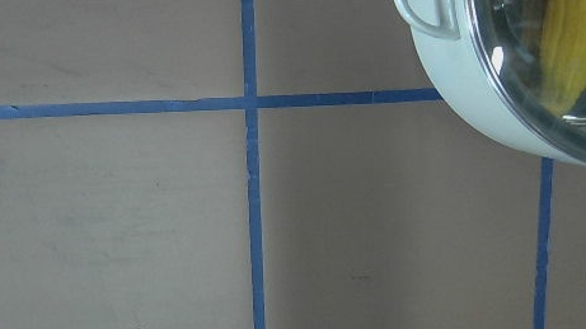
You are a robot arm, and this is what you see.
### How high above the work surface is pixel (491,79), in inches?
5.2 inches

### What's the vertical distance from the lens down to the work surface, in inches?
18.6 inches

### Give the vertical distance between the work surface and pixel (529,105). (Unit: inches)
5.0 inches

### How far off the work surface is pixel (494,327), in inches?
0.0 inches

